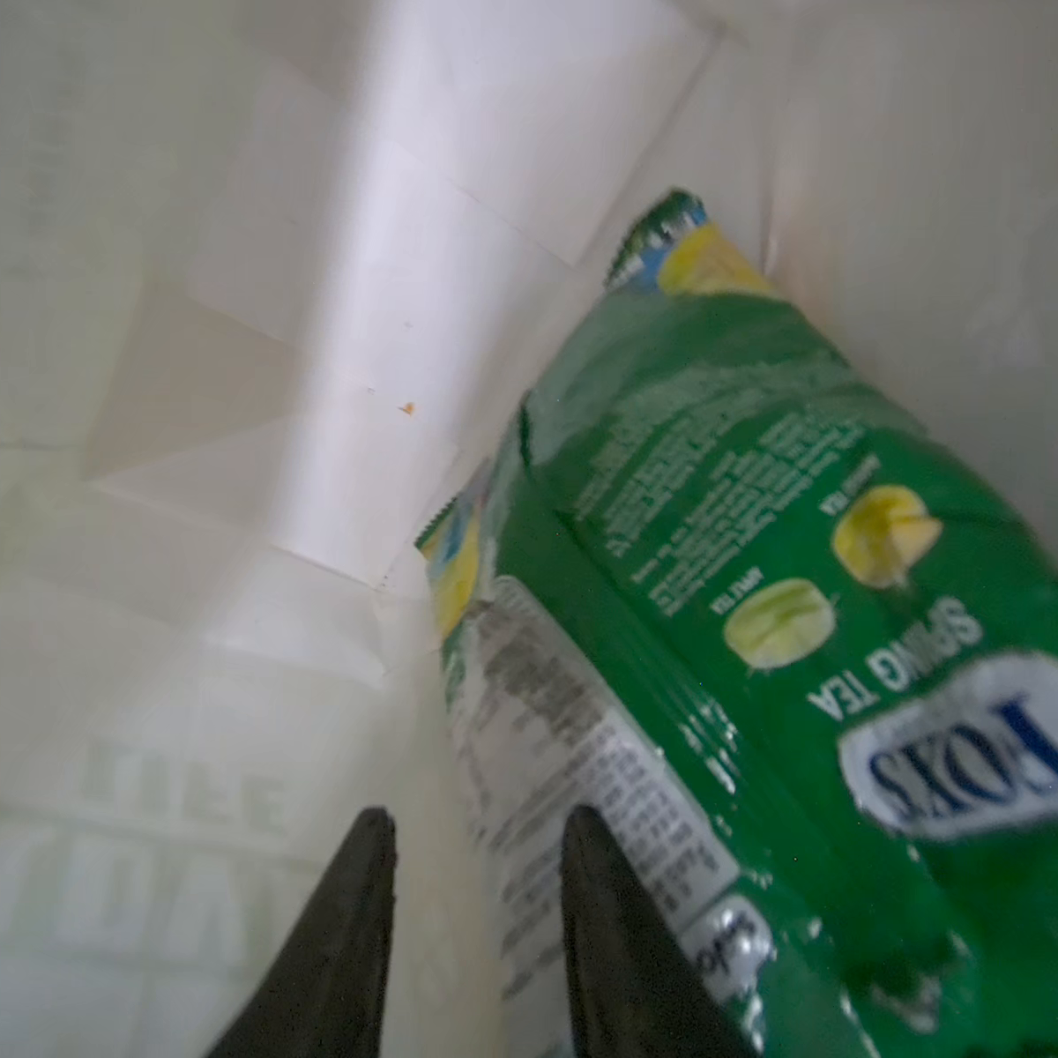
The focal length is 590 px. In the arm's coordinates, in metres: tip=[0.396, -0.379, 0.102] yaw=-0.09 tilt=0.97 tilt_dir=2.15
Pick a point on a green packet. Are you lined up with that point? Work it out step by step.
Green packet: pixel (955, 824)
Going straight down, the gripper lands at: (527, 824)
Error right in the picture ≈ 0.060 m
Error up in the picture ≈ 0.008 m
Picture right, in the arm's axes = (cos(yaw), sin(yaw)) = (cos(-0.09), sin(-0.09)) = (0.996, -0.090)
Picture up, in the arm's axes = (-sin(yaw), cos(yaw)) = (0.090, 0.996)
Move = error right × picture right + error up × picture up = 0.060 × (0.996, -0.090) + 0.008 × (0.090, 0.996) = (0.060, 0.003) m
New position = tip + move = (0.396, -0.379) + (0.060, 0.003) = (0.456, -0.376) m
Length of the move = √(0.060² + 0.003²) = 0.060 m
Lined up (within 0.02 m)? 0.060 ≥ 0.02, so no
